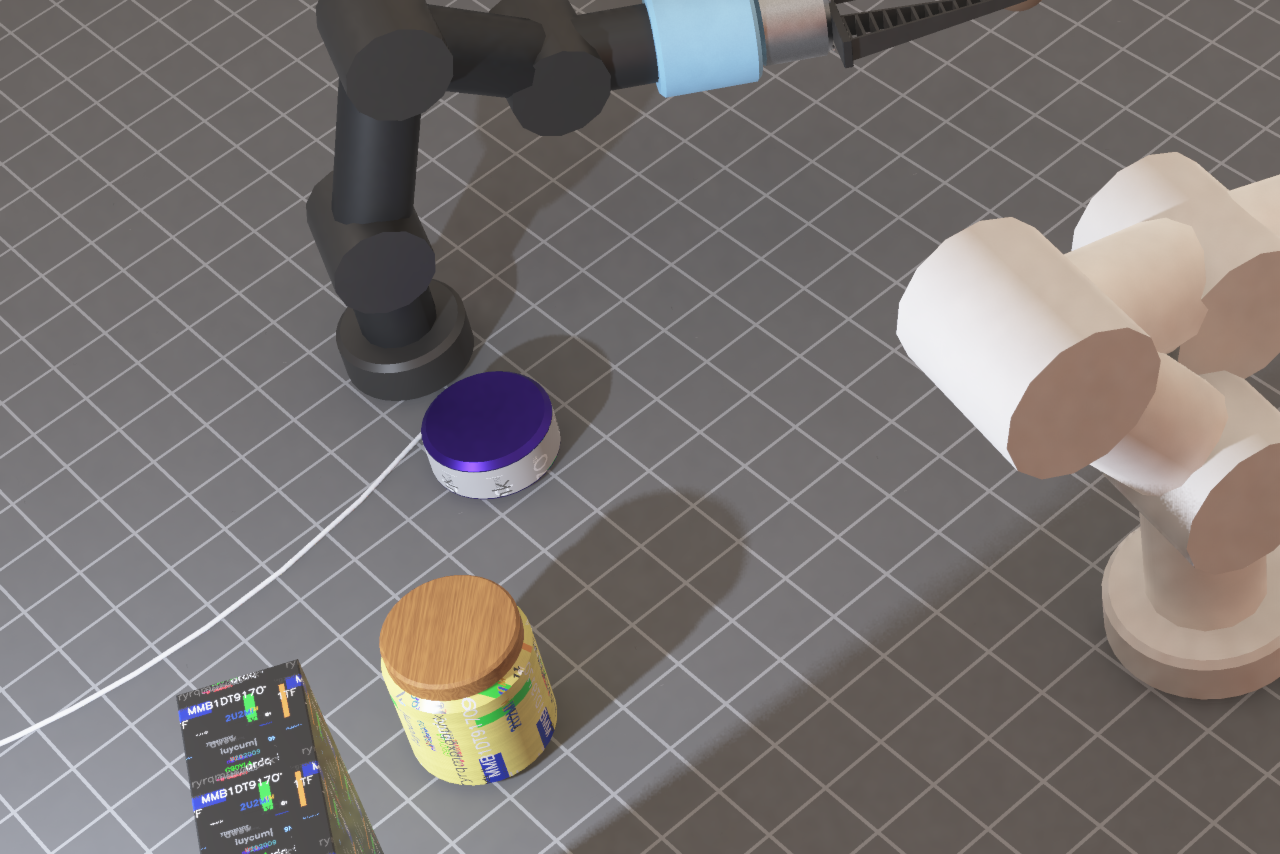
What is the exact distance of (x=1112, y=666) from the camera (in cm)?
159.9

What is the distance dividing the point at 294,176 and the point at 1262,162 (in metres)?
0.678

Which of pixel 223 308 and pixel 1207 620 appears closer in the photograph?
pixel 1207 620

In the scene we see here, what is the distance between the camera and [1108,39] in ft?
6.410

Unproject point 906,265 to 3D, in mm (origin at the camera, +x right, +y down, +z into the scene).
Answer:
(175, -106, 1842)

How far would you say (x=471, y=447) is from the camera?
5.753ft

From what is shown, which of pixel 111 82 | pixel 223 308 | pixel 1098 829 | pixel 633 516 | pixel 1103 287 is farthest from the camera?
pixel 111 82

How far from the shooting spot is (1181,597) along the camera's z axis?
5.070 feet

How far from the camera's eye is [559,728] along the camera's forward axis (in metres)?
1.639

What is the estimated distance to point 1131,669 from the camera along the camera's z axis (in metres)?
1.586

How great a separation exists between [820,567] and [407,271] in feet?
1.064

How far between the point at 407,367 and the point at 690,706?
0.326m

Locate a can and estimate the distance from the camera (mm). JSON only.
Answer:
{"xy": [491, 435], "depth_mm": 1757}

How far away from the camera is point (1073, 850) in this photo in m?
1.522

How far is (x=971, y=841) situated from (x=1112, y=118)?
584 millimetres

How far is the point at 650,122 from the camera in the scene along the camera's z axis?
198.1 cm

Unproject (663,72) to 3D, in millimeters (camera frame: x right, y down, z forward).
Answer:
(15, -226, 1784)
